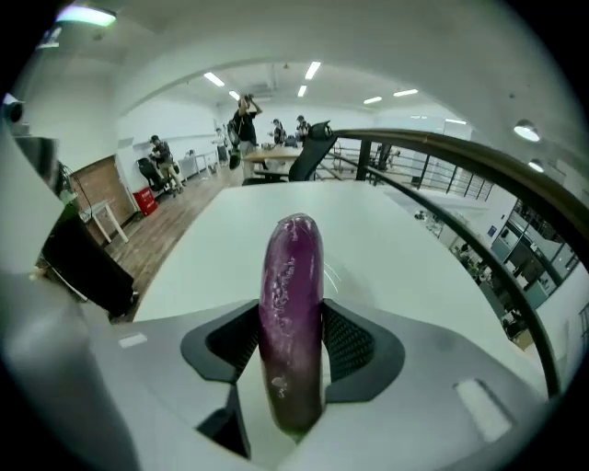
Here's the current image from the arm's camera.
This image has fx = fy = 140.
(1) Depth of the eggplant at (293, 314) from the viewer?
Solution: 7.5 cm
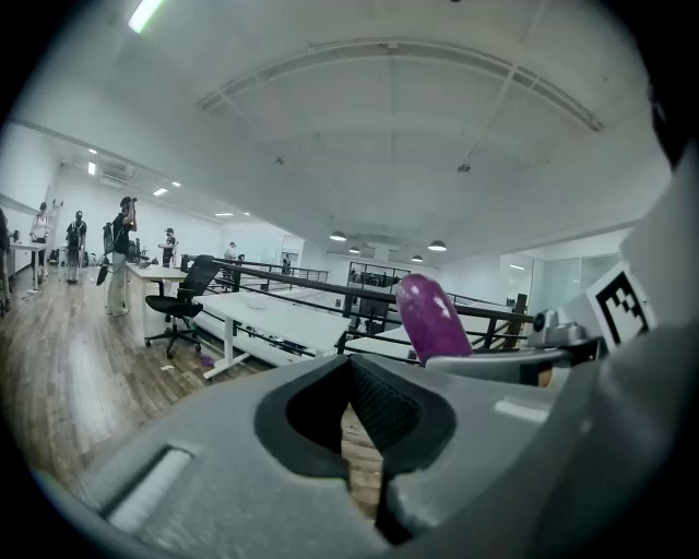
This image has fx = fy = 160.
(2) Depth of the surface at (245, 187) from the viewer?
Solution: 295.4 cm
